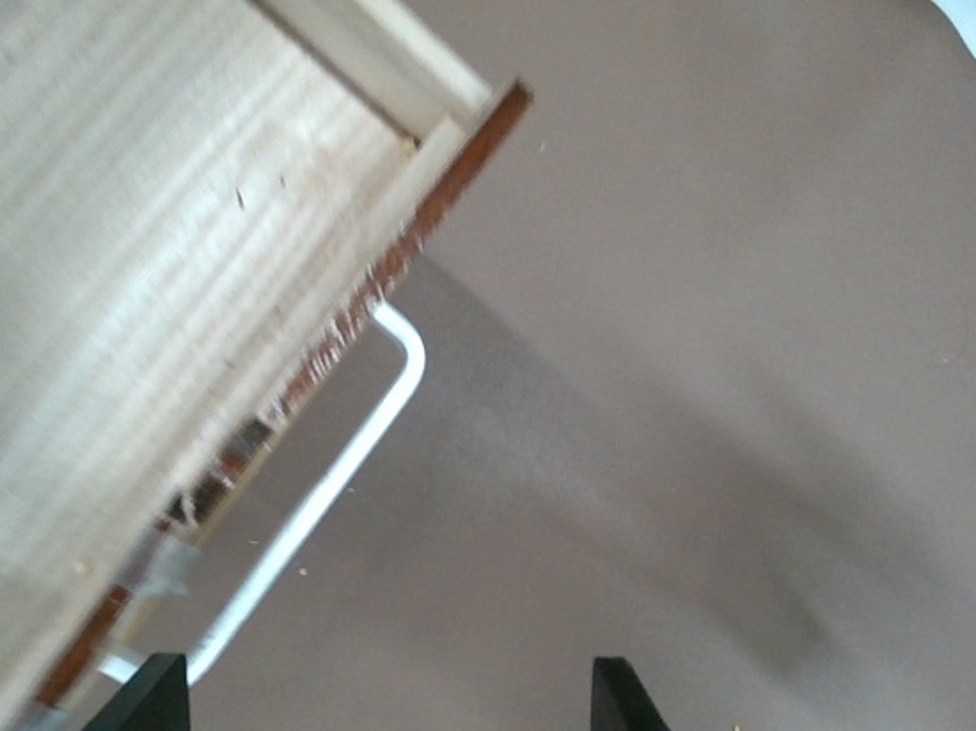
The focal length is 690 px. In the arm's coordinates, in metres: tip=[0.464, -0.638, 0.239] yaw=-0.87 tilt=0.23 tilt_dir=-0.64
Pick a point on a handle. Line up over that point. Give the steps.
Handle: pixel (279, 554)
Where the gripper would land: (323, 527)
Offset right in the image ≈ -0.025 m
Offset up in the image ≈ -0.014 m
Image right, in the arm's axes = (cos(yaw), sin(yaw)) = (cos(-0.87), sin(-0.87)) = (0.645, -0.764)
Image up, in the arm's axes = (-sin(yaw), cos(yaw)) = (0.764, 0.645)
Move = offset right × image right + offset up × image up = -0.025 × (0.645, -0.764) + (-0.014) × (0.764, 0.645) = (-0.027, 0.010) m
New position = tip + move = (0.464, -0.638) + (-0.027, 0.010) = (0.437, -0.628) m
Distance to move = √((-0.027)² + 0.010²) = 0.029 m
Lined up already (within 0.02 m)? 0.029 ≥ 0.02, so no
